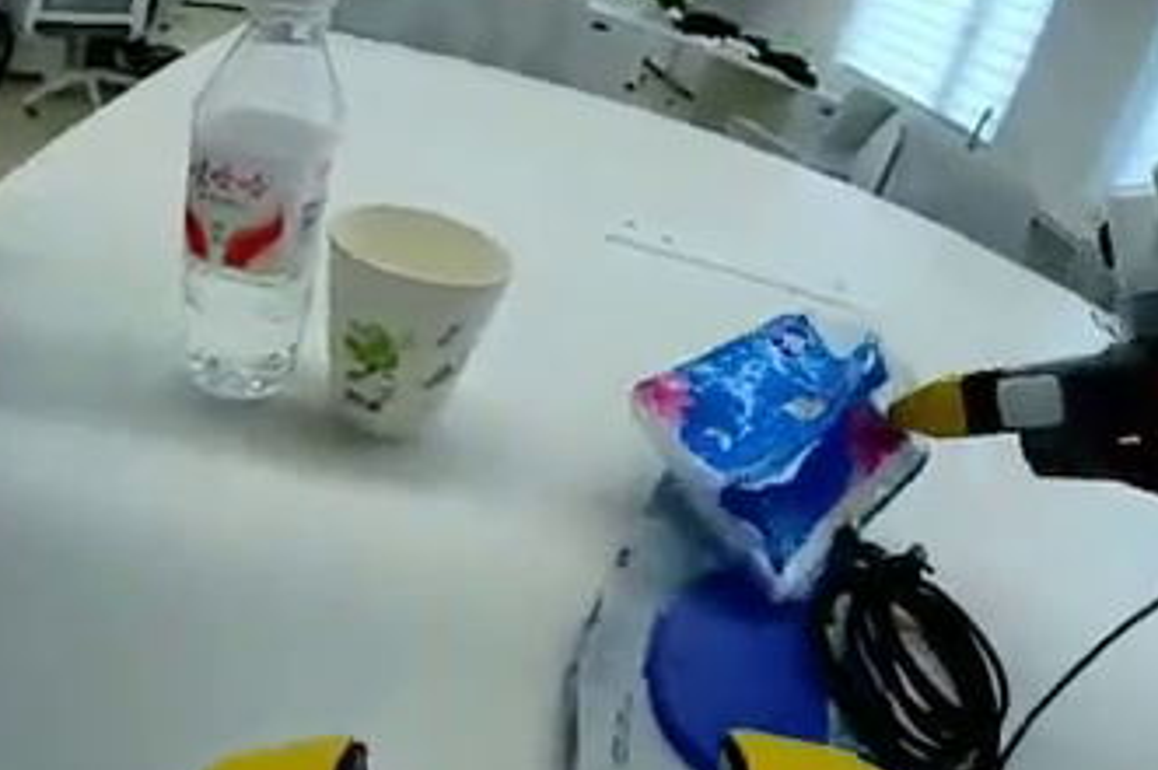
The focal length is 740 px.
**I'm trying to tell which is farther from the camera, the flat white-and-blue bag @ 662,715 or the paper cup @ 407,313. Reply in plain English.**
Of the flat white-and-blue bag @ 662,715 and the paper cup @ 407,313, the more distant from the viewpoint is the paper cup.

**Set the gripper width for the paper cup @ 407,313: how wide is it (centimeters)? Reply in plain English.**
A gripper closing on the paper cup @ 407,313 needs an opening of about 6.2 centimeters.

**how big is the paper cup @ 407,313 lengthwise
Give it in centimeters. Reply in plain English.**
A ruler laid along the paper cup @ 407,313 would read about 9.3 centimeters.

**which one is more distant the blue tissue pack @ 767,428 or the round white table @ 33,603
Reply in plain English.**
In this photo, of the blue tissue pack @ 767,428 and the round white table @ 33,603, the more distant one is the blue tissue pack.

